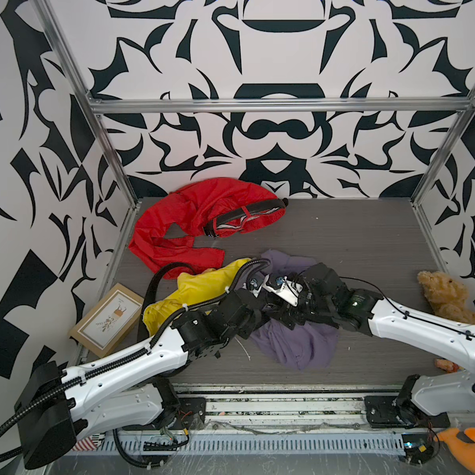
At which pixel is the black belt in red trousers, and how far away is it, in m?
(210, 229), 1.037 m
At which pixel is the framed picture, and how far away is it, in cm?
(106, 322), 89.5 cm
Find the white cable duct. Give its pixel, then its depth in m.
(242, 443), 0.717 m
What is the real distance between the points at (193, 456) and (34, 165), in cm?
79.4
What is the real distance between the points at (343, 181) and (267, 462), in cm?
95.5
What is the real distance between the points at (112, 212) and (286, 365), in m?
0.81
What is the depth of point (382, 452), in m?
0.70
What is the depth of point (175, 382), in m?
0.81
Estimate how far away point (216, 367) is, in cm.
82.5
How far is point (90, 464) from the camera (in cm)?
69.2
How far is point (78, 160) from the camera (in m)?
0.92
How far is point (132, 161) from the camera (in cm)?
112.5
